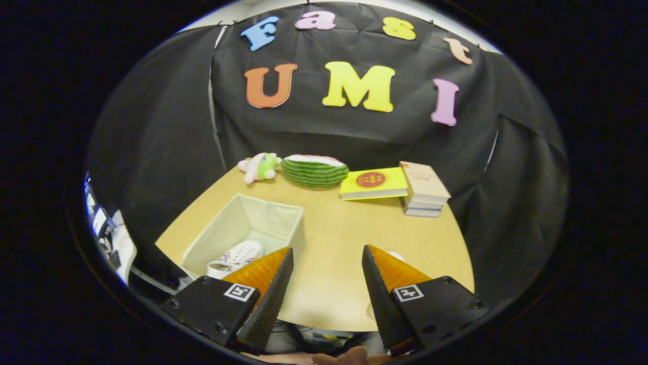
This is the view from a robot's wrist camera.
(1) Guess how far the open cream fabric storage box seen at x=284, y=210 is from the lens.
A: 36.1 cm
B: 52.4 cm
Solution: A
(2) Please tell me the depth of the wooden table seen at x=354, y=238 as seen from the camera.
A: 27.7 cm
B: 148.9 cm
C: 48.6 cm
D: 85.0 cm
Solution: C
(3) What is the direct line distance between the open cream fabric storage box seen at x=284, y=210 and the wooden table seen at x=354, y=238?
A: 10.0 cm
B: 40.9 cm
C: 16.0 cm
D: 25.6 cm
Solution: D
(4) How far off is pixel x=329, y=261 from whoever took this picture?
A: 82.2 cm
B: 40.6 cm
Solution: B
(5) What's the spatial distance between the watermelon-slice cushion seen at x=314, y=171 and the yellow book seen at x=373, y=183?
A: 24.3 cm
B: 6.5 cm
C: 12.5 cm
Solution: A
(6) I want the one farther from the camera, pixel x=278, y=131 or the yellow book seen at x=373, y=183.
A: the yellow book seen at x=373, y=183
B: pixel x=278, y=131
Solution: B
